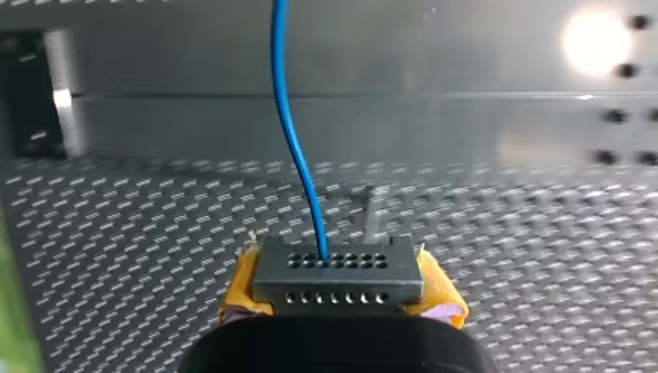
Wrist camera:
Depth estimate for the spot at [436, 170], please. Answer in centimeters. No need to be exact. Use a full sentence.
Measured from the camera, the spot at [436, 170] is 36 centimeters away.
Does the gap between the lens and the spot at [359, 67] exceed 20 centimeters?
yep
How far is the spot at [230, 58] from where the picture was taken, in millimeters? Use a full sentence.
The camera is separated from the spot at [230, 58] by 346 millimeters.
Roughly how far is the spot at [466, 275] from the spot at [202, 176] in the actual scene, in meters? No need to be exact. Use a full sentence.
The straight-line distance between the spot at [466, 275] and the spot at [202, 176] is 0.23 meters.
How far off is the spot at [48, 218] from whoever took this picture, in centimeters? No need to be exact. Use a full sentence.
The range from the camera to the spot at [48, 218] is 41 centimeters.
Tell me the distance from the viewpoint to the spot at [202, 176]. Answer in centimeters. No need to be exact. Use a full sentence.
The spot at [202, 176] appears at a camera distance of 38 centimeters.
